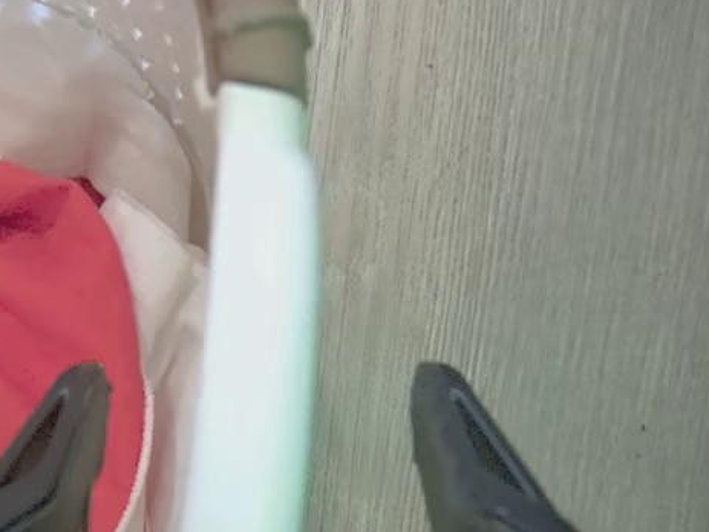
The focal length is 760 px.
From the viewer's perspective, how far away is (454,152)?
23.4 cm

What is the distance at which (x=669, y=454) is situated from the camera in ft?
0.766

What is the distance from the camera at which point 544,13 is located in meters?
0.236

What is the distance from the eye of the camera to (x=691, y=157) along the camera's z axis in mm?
236

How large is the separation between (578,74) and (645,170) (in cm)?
3.5

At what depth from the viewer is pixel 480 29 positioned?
235 mm

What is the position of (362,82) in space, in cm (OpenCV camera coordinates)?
(0.2, -5.7, 23.4)

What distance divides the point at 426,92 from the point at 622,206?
0.067 metres

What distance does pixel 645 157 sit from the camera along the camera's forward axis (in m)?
0.235

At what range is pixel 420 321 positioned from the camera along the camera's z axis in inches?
9.18

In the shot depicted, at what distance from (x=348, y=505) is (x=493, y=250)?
3.54 inches

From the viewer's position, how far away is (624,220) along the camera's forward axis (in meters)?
0.235

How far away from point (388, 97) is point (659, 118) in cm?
8.0

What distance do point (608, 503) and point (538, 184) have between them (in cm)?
9.6

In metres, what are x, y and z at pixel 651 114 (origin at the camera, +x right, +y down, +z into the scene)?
(0.087, -0.045, 0.236)

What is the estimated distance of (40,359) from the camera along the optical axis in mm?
165

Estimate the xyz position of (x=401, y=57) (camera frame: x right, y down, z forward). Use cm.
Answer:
(1.4, -6.4, 23.4)
